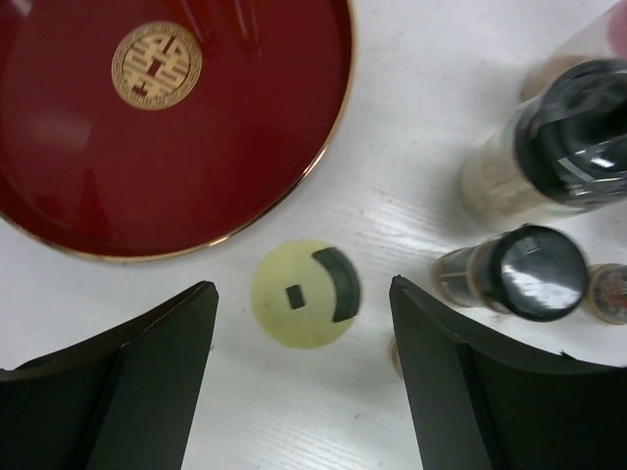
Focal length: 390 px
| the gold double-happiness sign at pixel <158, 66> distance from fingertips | 236 mm |
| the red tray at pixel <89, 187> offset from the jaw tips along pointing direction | 130 mm |
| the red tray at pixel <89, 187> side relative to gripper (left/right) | Left |
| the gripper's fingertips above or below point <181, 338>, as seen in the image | Above |
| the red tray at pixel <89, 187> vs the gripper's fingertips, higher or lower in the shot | Higher |
